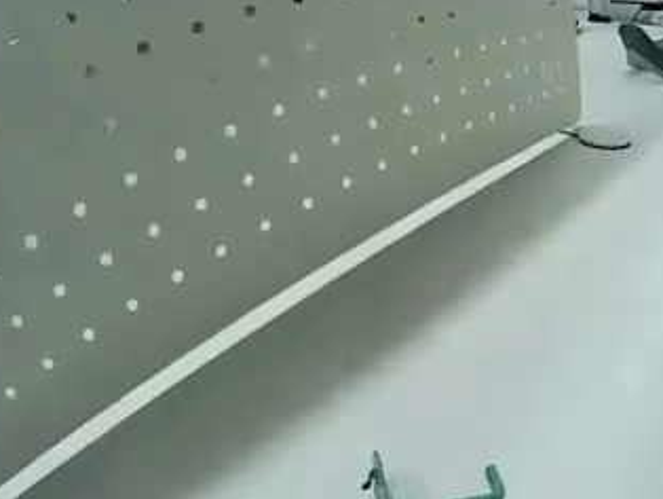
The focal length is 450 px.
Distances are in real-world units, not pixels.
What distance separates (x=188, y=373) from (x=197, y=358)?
1.0 centimetres

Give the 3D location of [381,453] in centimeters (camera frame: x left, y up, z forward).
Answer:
(-1.7, -7.4, 15.0)

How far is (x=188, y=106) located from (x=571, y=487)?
8.25 inches

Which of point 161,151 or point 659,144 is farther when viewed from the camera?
point 659,144

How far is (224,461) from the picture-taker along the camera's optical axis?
0.164 meters

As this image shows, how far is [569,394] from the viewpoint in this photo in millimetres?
145

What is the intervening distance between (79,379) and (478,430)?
0.596 ft

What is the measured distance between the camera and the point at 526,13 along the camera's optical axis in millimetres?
283

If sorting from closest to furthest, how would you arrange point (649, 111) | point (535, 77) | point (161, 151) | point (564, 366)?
point (564, 366), point (161, 151), point (535, 77), point (649, 111)

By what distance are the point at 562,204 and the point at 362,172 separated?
134mm

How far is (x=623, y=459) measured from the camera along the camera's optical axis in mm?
114

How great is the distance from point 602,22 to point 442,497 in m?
1.853

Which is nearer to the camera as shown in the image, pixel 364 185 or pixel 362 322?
pixel 362 322

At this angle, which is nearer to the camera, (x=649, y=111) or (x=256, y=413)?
(x=256, y=413)

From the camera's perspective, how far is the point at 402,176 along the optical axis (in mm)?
264

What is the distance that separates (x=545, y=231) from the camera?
24.1cm

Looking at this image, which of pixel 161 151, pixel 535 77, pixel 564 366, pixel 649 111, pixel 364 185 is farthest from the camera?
pixel 649 111

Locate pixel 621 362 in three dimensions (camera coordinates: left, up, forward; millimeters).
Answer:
(-117, -43, 148)

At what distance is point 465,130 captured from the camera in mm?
283

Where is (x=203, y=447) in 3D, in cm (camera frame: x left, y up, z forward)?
(5.7, -8.3, 17.4)

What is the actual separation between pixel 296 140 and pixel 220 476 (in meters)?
0.158

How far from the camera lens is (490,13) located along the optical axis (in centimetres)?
26.4

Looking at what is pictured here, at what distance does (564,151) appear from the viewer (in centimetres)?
33.4
